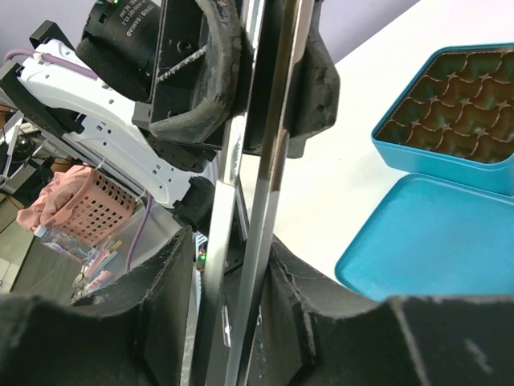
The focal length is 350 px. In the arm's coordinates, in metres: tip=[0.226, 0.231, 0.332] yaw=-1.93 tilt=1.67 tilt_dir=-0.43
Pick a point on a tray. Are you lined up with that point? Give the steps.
Tray: at (452, 239)
Spot straight below the gripper: below the picture
Error right in the picture: about 0.084 m
Error up in the picture: about 0.157 m
Picture right, in the arm's axes = (cos(yaw), sin(yaw)) = (cos(-1.93), sin(-1.93)) = (-0.352, -0.936)
Picture up, in the arm's axes = (-sin(yaw), cos(yaw)) = (0.936, -0.352)
Move = error right * picture right + error up * picture up = 0.084 * (-0.352, -0.936) + 0.157 * (0.936, -0.352) = (0.117, -0.134) m
New position = tip + move = (0.226, 0.231) + (0.117, -0.134) = (0.343, 0.097) m
Length of the move = sqrt(0.117^2 + (-0.134)^2) = 0.178 m
Lined up (within 0.02 m)? 0.178 >= 0.02, so no
